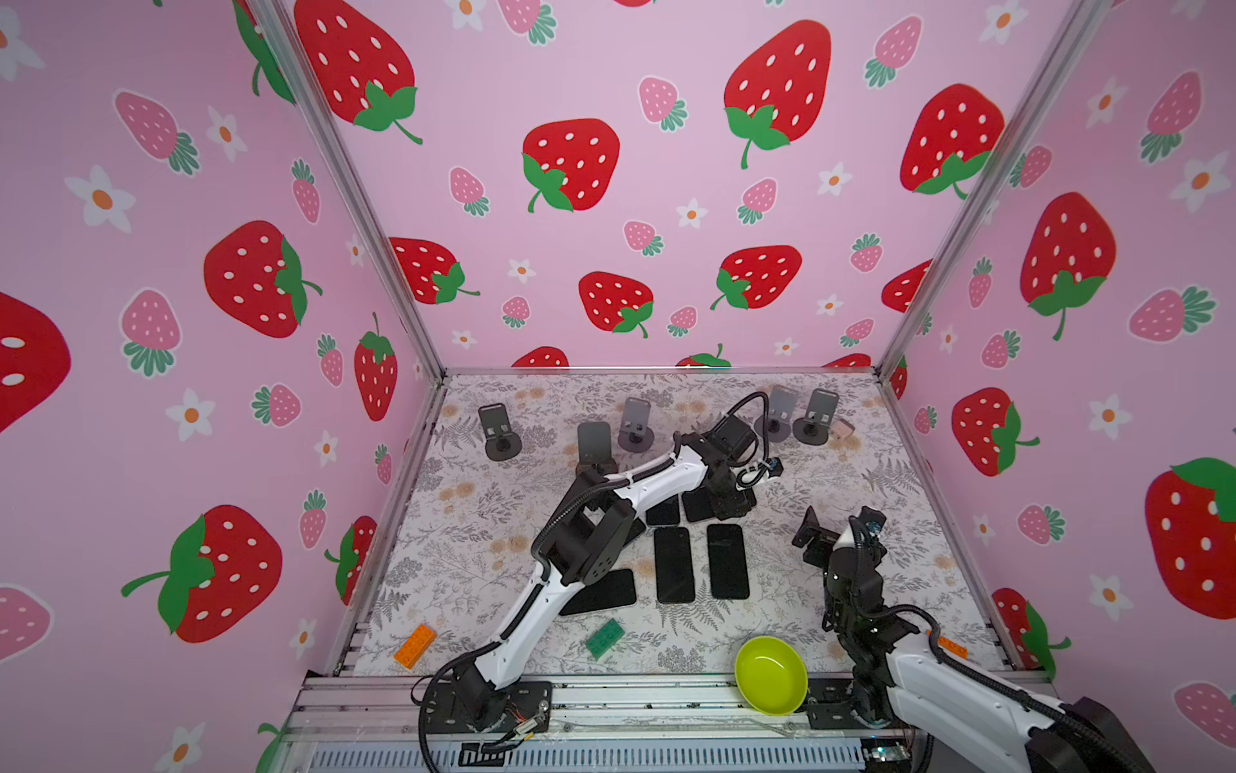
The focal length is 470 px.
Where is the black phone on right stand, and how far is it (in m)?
(729, 575), 0.876 m
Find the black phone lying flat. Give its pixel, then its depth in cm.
(671, 545), 92.7 cm
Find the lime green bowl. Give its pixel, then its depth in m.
(771, 672), 0.779 m
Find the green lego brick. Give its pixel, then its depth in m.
(612, 632), 0.818 m
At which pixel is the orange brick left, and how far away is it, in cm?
(416, 645), 80.0 cm
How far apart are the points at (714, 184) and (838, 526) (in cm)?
72.4
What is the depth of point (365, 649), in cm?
81.4
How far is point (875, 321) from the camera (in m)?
1.159
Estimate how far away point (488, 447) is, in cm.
107.9
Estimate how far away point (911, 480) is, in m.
1.029
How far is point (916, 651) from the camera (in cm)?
59.6
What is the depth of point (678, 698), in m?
0.771
